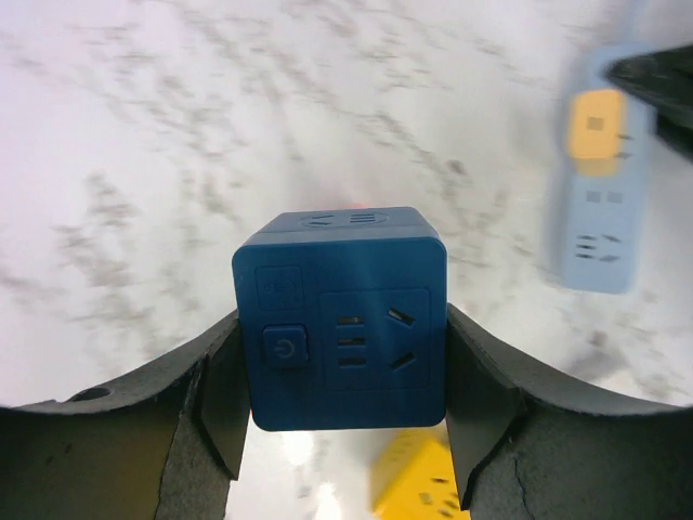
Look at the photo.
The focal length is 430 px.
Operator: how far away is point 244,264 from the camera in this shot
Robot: The depth is 11.7 centimeters.
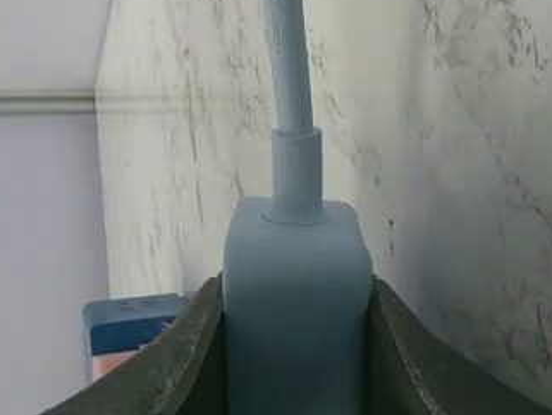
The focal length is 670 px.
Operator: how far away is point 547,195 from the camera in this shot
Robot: The depth is 11.1 centimeters.
